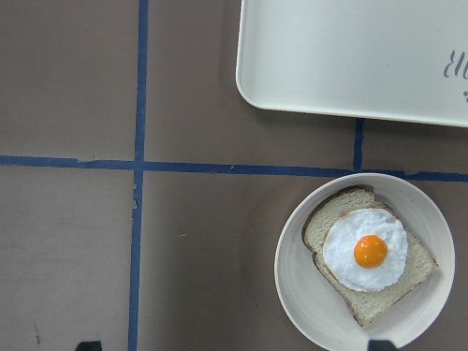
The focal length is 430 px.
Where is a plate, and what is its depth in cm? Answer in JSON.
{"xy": [316, 309], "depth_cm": 48.4}
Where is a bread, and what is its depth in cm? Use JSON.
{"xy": [366, 306], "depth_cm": 47.5}
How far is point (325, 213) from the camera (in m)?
0.466
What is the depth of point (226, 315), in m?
0.487
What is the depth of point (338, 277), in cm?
46.5
